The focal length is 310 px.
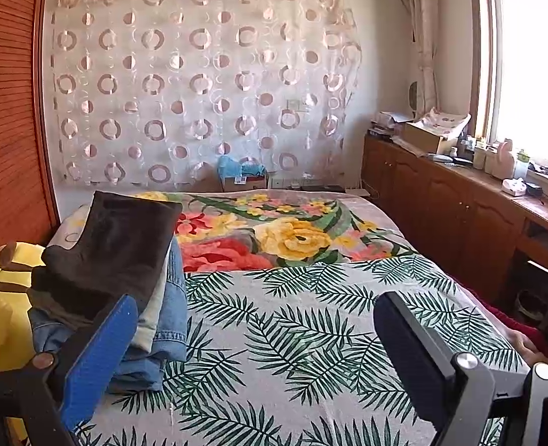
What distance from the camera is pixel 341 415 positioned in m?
0.296

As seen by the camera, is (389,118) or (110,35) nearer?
(110,35)

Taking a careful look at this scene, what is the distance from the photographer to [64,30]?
1496 mm

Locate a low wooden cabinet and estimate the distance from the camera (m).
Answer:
[463, 217], 1.475 m

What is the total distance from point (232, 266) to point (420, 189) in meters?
1.361

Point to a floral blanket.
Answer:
(287, 232)

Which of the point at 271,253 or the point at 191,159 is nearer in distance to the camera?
the point at 271,253

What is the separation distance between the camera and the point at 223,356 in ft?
1.207

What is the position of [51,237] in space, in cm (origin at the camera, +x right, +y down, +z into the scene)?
(-96.7, 7.0, 111.2)

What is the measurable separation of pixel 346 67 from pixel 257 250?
168.8 centimetres

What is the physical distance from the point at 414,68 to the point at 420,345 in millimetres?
2565

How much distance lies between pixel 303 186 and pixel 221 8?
143.5 cm

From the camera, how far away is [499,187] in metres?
1.307

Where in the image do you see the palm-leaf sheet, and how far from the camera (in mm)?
[287, 352], 383 mm

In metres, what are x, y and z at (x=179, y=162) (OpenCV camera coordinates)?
(-0.669, -0.430, 2.116)

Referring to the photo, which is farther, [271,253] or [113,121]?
[113,121]

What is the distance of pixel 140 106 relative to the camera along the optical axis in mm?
1895

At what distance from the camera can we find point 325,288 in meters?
0.511

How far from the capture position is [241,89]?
6.594ft

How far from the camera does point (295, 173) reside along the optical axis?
231.7 cm
